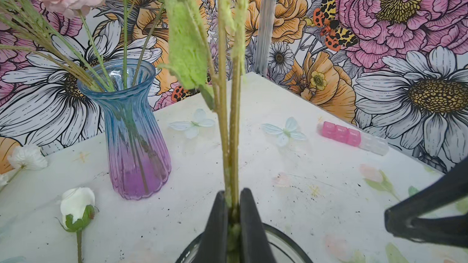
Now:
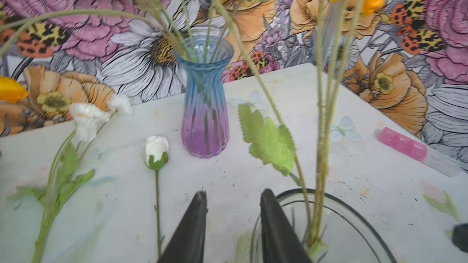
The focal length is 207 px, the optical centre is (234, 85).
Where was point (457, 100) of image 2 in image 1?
[376, 85]
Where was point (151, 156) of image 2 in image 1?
[69, 215]
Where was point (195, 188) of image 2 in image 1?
[133, 240]
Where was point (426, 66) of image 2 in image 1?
[347, 59]
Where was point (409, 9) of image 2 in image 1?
[326, 11]
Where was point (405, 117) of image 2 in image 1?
[340, 108]
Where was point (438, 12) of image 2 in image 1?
[347, 11]
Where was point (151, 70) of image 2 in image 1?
[69, 108]
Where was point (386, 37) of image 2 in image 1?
[313, 38]
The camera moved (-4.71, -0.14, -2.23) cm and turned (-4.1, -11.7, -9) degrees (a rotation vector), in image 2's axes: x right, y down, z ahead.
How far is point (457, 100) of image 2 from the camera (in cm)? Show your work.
In image 1: (376, 85)
Lens distortion: small
With the camera's turn undone = (376, 85) rotated by (4.1, 11.7, 9) degrees = (448, 99)
Disparity in x = 448 - 457 = -9 px, too small to triangulate
Depth by eye ≈ 50.2 cm
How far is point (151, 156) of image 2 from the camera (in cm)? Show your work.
In image 1: (69, 215)
Lens distortion: small, but non-square pixels can throw off triangulation
Depth by eye ≈ 39.1 cm
